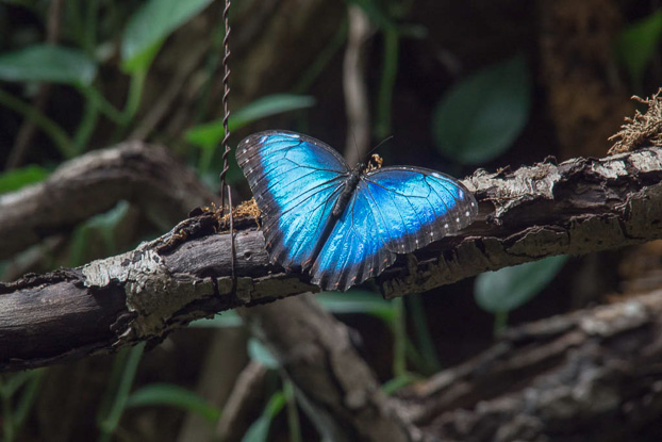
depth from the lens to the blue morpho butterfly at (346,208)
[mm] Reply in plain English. From the lens, the blue morpho butterfly at (346,208) is about 376 mm away.
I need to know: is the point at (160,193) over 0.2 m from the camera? Yes.
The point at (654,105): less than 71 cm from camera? Yes.
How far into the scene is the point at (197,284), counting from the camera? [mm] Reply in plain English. The point at (197,284) lies at roughly 345 mm from the camera.
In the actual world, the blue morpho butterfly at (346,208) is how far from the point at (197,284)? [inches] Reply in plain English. A string stretched from the blue morpho butterfly at (346,208) to the point at (197,284) would measure 2.9 in.
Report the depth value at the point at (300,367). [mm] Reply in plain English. The point at (300,367) has a depth from the camera of 505 mm.
